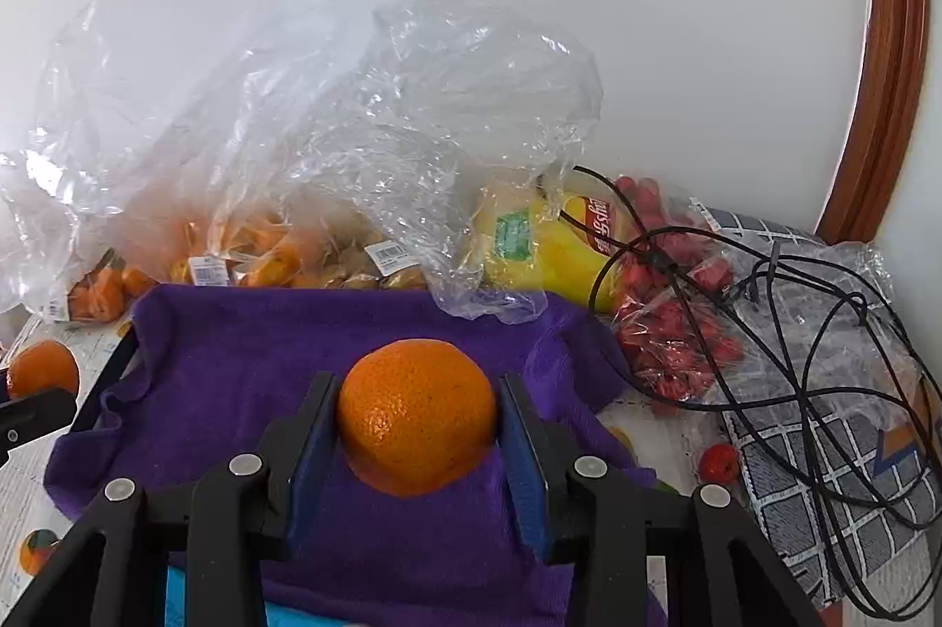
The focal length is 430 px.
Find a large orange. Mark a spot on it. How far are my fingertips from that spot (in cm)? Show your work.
Where the fingertips would meet: at (421, 394), depth ≈ 12.9 cm
Large orange: at (415, 409), depth ≈ 9.9 cm
Ahead = object depth - fingertip depth = 9.9 - 12.9 = -3.0 cm
Right of the fingertips ≈ -0.2 cm
Down from the fingertips ≈ -0.5 cm
Total distance = √(ahead² + right² + down²) = √((-3.0)² + (-0.2)² + (-0.5)²) = 3.0 cm
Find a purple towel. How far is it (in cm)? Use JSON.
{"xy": [438, 570], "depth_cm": 18.3}
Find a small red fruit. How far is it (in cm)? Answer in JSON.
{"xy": [718, 466], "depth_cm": 18.5}
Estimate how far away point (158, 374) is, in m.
0.290
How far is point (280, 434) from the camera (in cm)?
8.8
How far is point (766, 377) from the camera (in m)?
0.202
